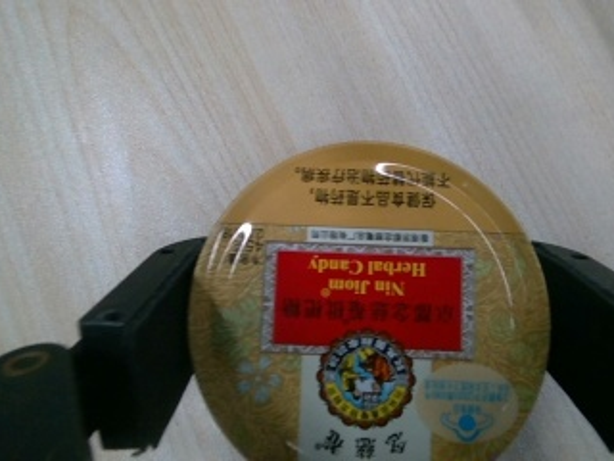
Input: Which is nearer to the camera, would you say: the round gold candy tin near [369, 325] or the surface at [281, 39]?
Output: The round gold candy tin near [369, 325]
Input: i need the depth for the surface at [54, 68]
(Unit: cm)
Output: 11.3 cm
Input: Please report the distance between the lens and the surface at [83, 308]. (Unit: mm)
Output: 106 mm
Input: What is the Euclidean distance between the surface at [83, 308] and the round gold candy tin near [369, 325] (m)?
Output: 0.073 m
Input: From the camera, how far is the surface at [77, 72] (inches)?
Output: 4.4 in
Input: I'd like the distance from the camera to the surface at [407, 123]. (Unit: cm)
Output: 10.7 cm
